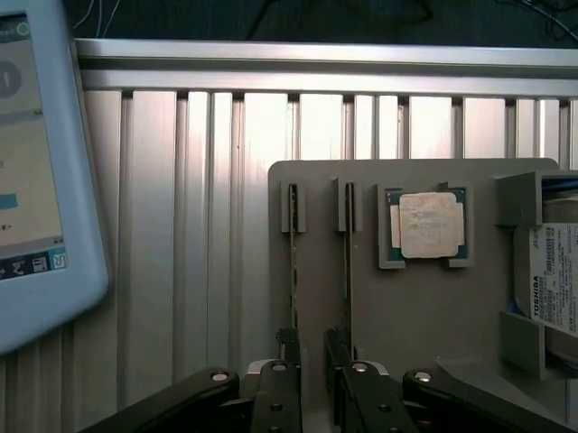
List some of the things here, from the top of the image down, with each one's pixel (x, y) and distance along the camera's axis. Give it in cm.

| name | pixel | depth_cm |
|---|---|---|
| light blue tablet device | [53, 268] | 21.8 |
| gray plastic tray | [420, 313] | 24.8 |

